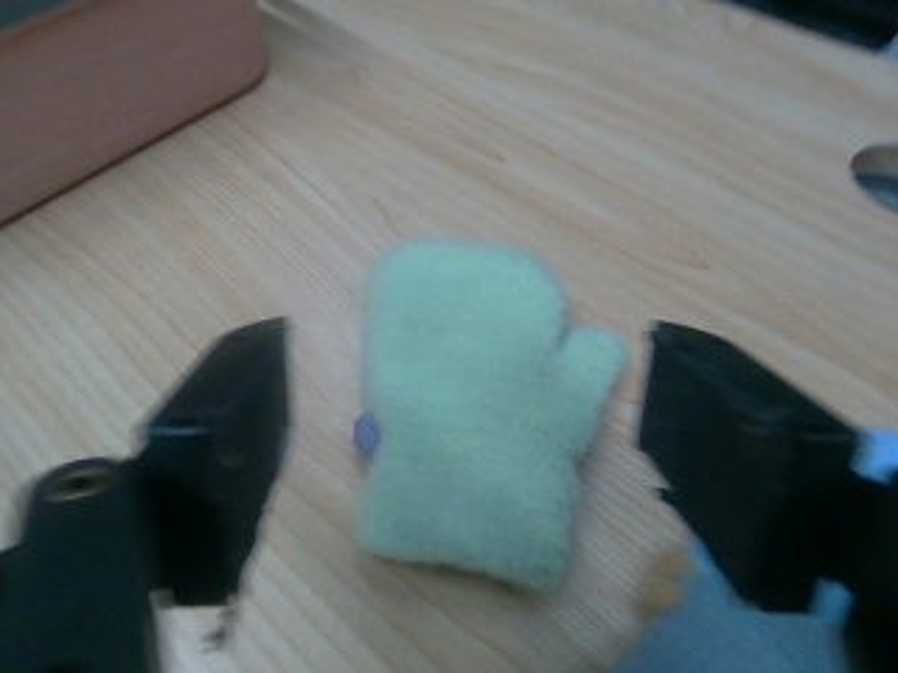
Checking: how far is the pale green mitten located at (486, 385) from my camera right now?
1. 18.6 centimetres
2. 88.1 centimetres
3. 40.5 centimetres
1
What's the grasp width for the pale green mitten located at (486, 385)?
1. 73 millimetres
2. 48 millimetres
1
